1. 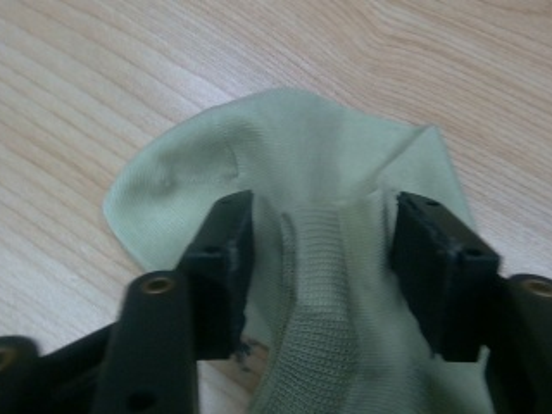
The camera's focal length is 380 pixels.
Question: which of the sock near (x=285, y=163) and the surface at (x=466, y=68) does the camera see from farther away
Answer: the surface at (x=466, y=68)

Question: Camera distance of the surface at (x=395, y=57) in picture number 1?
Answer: around 13.1cm

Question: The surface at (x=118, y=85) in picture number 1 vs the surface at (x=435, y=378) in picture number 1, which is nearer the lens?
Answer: the surface at (x=435, y=378) in picture number 1

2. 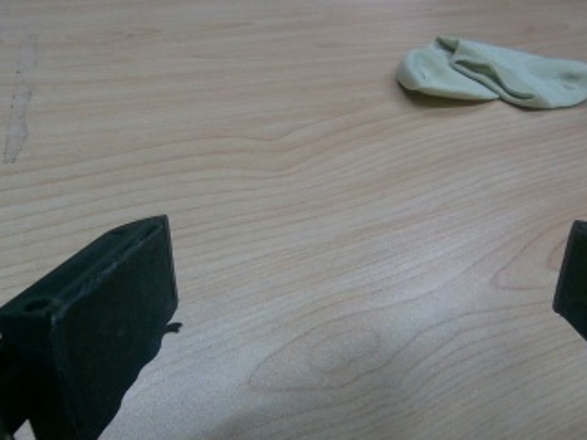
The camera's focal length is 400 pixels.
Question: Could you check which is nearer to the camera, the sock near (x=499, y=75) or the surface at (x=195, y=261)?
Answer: the surface at (x=195, y=261)

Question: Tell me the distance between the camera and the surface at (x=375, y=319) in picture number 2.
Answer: around 13.7cm

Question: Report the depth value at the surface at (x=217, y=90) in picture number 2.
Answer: around 24.9cm

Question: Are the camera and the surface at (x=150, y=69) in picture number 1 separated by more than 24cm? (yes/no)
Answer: no

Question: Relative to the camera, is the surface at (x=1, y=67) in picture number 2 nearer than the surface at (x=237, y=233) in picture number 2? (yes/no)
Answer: no

